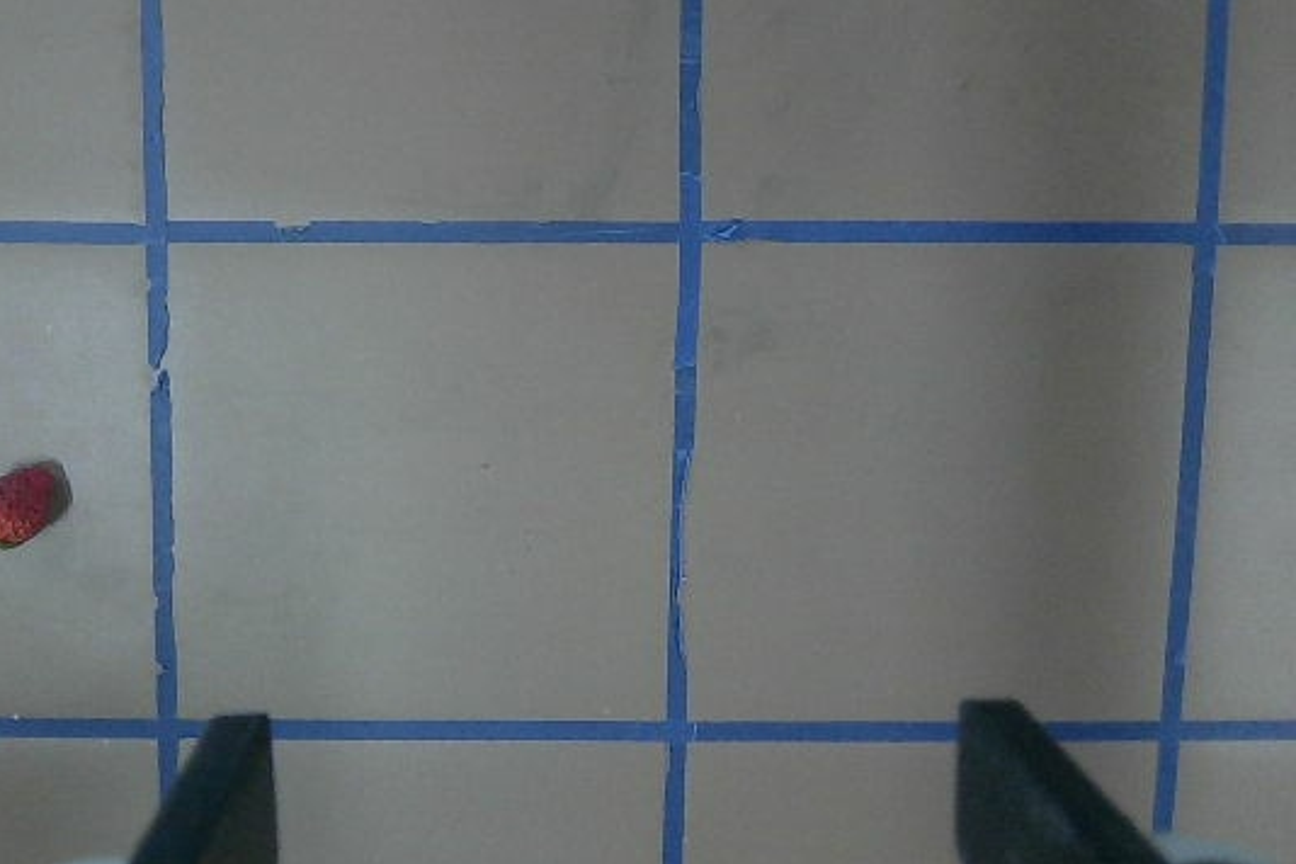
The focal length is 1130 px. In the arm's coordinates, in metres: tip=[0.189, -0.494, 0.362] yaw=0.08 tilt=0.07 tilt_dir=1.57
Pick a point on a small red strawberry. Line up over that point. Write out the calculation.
Small red strawberry: at (25, 501)
Going straight down, the gripper lands at: (553, 425)
Error right in the picture ≈ -0.239 m
Error up in the picture ≈ -0.026 m
Picture right, in the arm's axes = (cos(yaw), sin(yaw)) = (cos(0.08), sin(0.08)) = (0.997, 0.080)
Picture up, in the arm's axes = (-sin(yaw), cos(yaw)) = (-0.080, 0.997)
Move = error right · picture right + error up · picture up = -0.239 · (0.997, 0.080) + (-0.026) · (-0.080, 0.997) = (-0.236, -0.045) m
New position = tip + move = (0.189, -0.494) + (-0.236, -0.045) = (-0.047, -0.539) m
Distance to move = √((-0.236)² + (-0.045)²) = 0.240 m
Already lined up (within 0.02 m)? 0.240 ≥ 0.02, so no
